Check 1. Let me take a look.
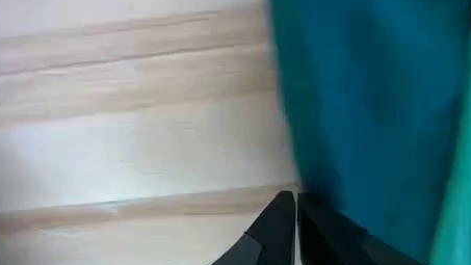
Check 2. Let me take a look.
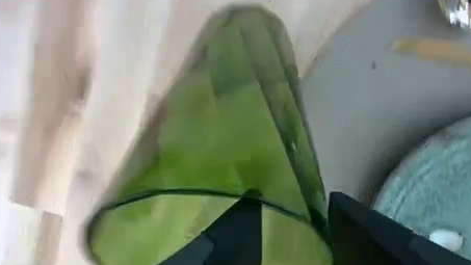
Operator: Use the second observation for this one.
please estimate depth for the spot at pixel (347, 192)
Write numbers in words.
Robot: Twenty-six centimetres
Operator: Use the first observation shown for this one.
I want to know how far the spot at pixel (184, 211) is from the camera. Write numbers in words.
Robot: Thirteen centimetres
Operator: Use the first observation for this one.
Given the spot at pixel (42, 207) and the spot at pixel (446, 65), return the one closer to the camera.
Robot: The spot at pixel (446, 65)
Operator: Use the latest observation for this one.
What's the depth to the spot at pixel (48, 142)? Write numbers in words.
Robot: Twenty-eight centimetres
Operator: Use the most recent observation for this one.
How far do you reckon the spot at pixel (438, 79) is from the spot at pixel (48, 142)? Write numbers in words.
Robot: Thirty centimetres
